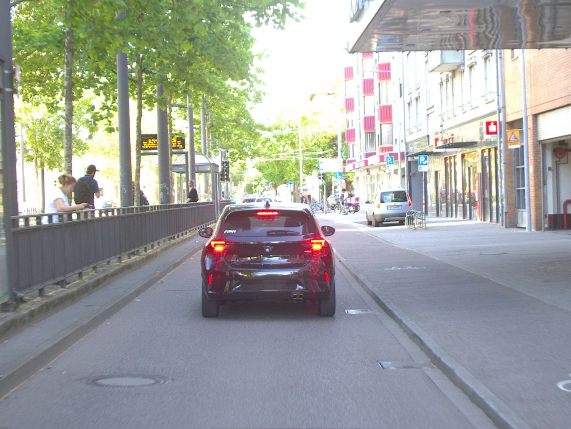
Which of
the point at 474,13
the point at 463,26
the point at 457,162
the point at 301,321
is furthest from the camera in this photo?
the point at 457,162

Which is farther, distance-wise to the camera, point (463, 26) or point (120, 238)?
point (463, 26)

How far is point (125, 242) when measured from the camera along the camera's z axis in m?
20.8

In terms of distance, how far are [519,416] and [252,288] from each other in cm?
641

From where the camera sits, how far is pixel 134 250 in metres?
22.0

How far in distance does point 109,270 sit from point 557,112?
23.4m

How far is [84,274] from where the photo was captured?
1667 centimetres

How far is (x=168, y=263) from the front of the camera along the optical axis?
25.9 meters

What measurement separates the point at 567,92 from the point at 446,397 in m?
29.6

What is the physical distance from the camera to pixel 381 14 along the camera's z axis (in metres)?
21.5

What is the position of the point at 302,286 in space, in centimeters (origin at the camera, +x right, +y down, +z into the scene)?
(20, 85, 1446)

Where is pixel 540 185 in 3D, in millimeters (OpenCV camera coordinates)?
(8648, -993, 41391)

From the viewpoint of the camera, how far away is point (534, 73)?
41179 millimetres

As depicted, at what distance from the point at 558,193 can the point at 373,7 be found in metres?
20.4

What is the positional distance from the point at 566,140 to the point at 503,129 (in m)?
7.39

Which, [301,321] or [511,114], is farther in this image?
[511,114]

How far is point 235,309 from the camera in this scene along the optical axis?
590 inches

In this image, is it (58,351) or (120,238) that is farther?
(120,238)

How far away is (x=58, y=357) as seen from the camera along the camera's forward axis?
1136 cm

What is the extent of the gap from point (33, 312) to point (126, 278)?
257 inches

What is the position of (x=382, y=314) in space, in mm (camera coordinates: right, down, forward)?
(1298, 1327, 16460)

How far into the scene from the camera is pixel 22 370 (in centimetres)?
1030

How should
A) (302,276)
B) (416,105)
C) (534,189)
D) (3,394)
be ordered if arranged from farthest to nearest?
(416,105) > (534,189) > (302,276) > (3,394)
